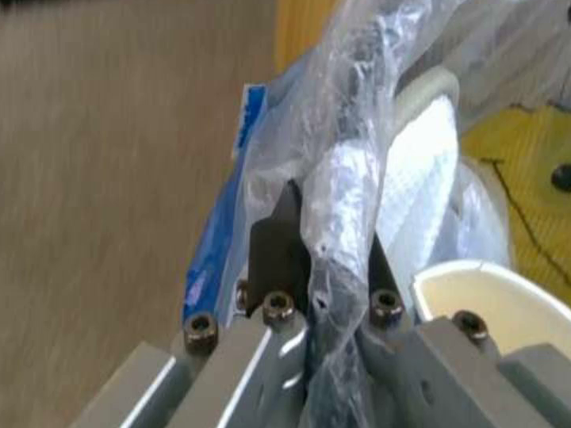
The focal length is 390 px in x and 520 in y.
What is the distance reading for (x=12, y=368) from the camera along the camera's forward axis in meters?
0.411

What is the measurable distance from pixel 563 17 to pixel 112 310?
46.1 cm

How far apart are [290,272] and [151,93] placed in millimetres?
590

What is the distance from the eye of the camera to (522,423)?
2.66 inches

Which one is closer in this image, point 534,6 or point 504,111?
point 534,6

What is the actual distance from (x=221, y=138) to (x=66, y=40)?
1.095 feet

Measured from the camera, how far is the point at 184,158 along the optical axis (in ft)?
1.888

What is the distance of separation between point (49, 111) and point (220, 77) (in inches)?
10.87

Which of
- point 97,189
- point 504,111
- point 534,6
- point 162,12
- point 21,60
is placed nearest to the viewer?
point 534,6

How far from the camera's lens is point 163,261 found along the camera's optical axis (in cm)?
49.3

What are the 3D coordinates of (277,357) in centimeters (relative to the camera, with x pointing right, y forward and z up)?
(-0.2, 9.3, -2.6)

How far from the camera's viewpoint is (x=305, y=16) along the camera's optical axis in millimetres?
544

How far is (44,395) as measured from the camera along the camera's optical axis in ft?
1.321

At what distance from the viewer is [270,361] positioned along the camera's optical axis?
89 mm

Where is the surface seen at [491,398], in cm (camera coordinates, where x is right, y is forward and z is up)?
(3.8, 7.2, -2.6)

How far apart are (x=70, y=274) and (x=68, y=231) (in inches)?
2.06

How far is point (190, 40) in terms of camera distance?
708mm

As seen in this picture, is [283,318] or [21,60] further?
[21,60]

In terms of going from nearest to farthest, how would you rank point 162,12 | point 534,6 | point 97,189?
point 534,6 → point 97,189 → point 162,12

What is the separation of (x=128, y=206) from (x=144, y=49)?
26.8 cm

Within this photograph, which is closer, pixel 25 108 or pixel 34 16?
pixel 25 108

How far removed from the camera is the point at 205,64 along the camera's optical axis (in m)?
0.678

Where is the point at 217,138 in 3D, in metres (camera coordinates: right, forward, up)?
(-0.107, 0.601, 0.089)
